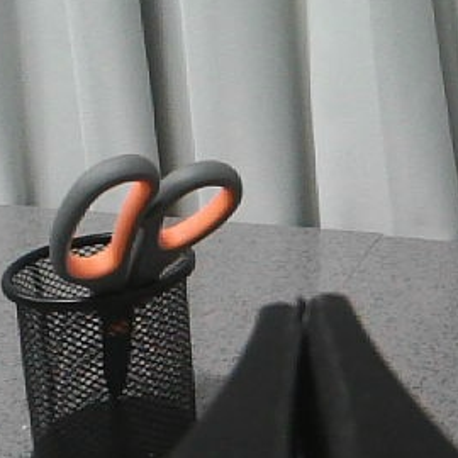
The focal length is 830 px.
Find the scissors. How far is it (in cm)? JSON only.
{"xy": [141, 246], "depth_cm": 34.6}
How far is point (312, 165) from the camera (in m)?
0.75
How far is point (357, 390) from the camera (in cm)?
8.6
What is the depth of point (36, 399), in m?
0.38
